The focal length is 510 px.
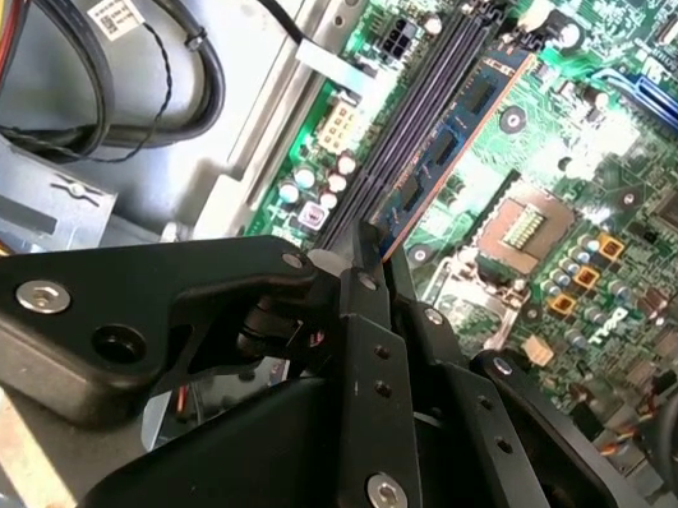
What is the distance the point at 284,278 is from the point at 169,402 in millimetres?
147

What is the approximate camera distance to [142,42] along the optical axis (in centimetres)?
21.2

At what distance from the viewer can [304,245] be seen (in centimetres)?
24.2

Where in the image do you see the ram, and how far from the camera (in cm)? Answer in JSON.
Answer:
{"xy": [461, 134], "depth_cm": 14.5}

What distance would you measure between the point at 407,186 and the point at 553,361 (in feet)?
0.59

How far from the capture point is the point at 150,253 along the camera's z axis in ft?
0.29

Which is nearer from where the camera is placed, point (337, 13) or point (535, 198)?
point (337, 13)

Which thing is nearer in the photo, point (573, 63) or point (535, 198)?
point (573, 63)

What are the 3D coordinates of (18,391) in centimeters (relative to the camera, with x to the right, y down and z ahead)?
(-4.2, 1.8, 6.5)

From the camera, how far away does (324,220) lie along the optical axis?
0.23 meters

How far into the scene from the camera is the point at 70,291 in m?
0.07

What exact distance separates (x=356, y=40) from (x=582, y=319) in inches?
7.46

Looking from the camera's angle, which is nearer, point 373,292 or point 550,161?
point 373,292

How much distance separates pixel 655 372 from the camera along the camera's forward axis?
28.2 centimetres

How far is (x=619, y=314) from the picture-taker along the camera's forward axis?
274 mm

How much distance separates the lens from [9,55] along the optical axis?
15.6cm

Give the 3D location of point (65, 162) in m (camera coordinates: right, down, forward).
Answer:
(-0.120, -0.040, 0.225)
